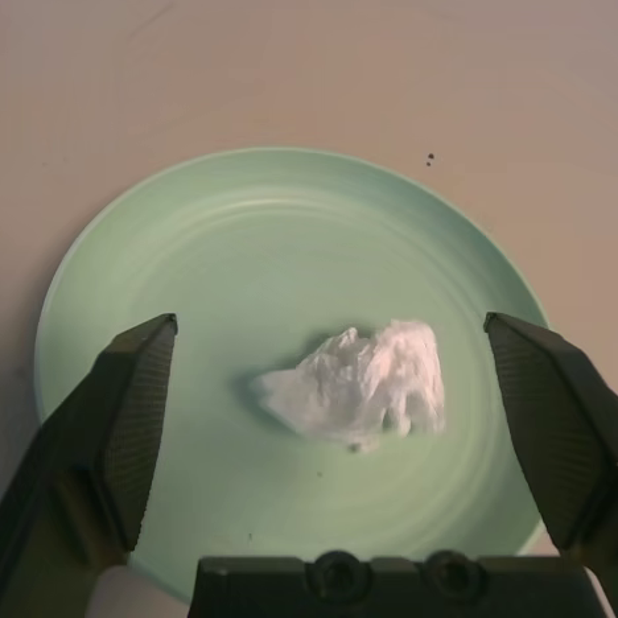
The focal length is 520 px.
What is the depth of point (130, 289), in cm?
20.4
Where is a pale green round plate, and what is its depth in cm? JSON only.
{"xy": [139, 303], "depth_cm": 20.4}
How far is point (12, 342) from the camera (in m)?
0.201
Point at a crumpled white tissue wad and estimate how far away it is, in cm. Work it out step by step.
Pixel: (361, 380)
Opposite edges: (270, 411), (440, 369)
Span in pixels = sqrt((440 - 270)^2 + (411 - 369)^2) = 175 px
Actual span: about 7.1 cm
Depth = focal length * actual span / span in pixels = 520 * 7.1 / 175 = 21.1 cm
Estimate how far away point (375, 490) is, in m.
0.190
